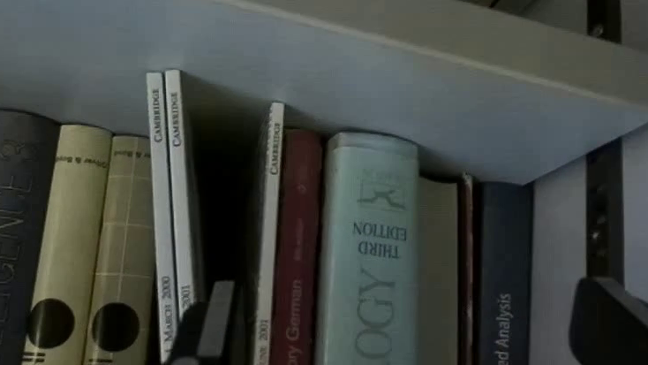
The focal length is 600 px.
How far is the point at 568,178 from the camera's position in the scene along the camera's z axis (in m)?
0.290

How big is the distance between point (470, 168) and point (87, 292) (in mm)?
197

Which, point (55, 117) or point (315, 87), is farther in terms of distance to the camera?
point (55, 117)

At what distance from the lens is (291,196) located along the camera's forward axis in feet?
0.884

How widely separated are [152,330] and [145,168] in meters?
0.083

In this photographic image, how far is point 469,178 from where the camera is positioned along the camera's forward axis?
307 millimetres

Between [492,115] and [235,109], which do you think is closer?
[492,115]

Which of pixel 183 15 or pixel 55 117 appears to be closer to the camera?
pixel 183 15

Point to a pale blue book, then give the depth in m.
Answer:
[365,269], 0.254 m

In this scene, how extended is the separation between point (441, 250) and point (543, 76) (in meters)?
0.102

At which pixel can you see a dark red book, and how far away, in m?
(301, 269), 0.261 m

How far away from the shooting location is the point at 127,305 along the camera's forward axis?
286mm

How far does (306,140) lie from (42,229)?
13.7 centimetres

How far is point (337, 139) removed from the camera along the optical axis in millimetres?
273

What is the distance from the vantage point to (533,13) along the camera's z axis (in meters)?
0.356

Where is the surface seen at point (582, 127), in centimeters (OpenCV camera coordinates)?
(10.3, -2.1, 25.1)

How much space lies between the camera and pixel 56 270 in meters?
0.284

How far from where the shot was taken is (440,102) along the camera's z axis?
24.4cm

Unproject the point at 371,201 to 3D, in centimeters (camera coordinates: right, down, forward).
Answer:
(2.0, 0.9, 26.3)
